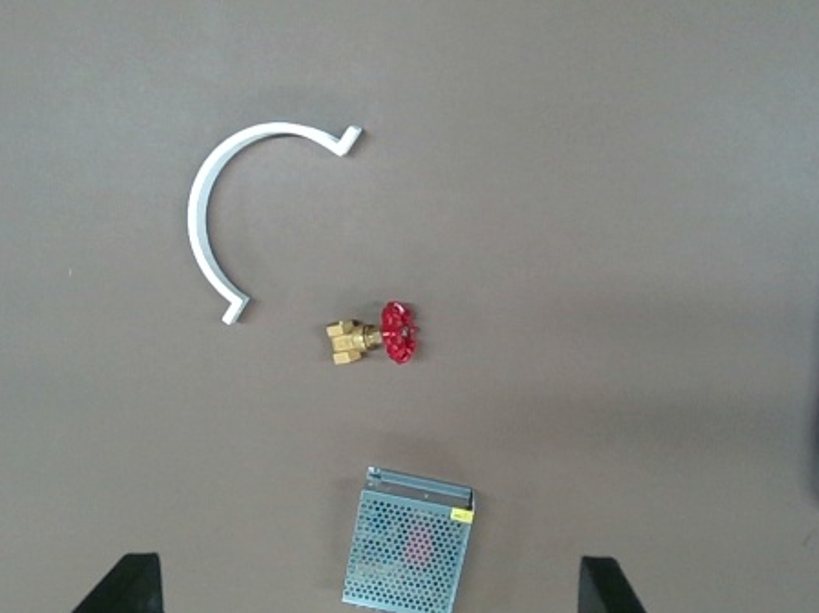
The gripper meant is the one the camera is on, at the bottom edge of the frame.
Straight-line distance, gripper fingertips to the red-handled brass valve?
Answer:
17.4 inches.
